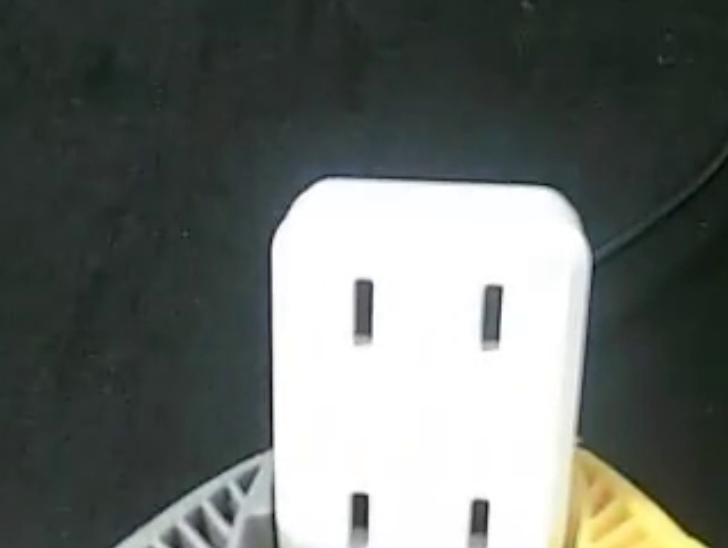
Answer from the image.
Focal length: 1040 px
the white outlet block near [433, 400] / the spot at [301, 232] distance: 2.2 centimeters
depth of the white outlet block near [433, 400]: 10.7 centimeters
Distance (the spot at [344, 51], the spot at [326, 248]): 14.6 centimeters
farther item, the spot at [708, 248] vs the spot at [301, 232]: the spot at [708, 248]
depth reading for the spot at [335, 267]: 10.4 centimeters
